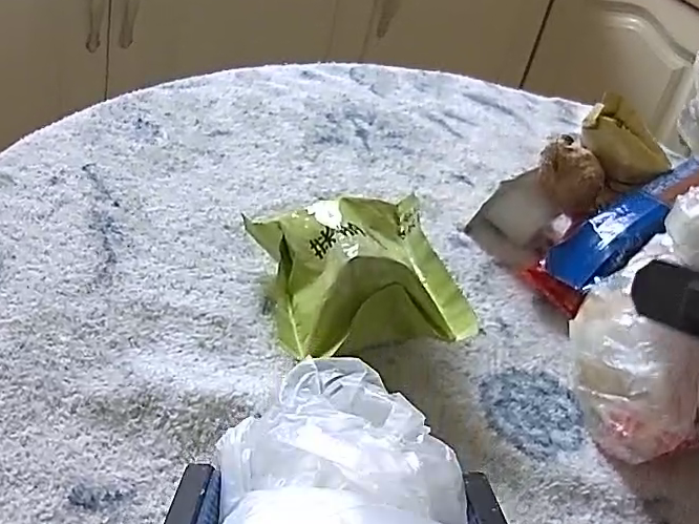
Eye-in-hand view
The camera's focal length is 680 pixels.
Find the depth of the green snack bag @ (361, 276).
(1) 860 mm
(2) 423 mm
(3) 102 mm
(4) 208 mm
(4)
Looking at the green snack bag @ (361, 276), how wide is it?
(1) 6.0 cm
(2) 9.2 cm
(1)
